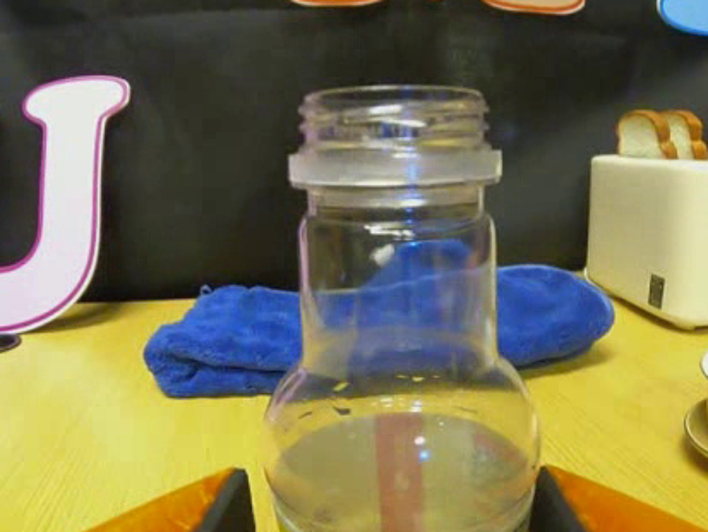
Compared with point column 64, row 512, is the white toaster at column 683, row 217 closer to the camera? Yes or no? Answer: no
How far is the folded blue towel at column 230, row 342 from me, looking through this camera (metres)? Leave out the unit. Answer: 0.359
Relative to point column 126, row 472, how far back does point column 187, row 42 sit (metres)? Leave out the unit. Answer: 0.236
If you stretched a string from the white toaster at column 683, row 217 straight to point column 187, row 42, how long would it be (metres)? Leave out the unit. Answer: 0.494
In this image, which is closer: point column 702, row 261 or point column 503, row 525? Answer: point column 503, row 525
In this picture, how far from the camera is point column 422, row 150 (metres)? Leave out the unit. Answer: 0.090
Guess how far point column 66, row 529 is from the lens. Use metres. Leave out the unit. Answer: 0.199
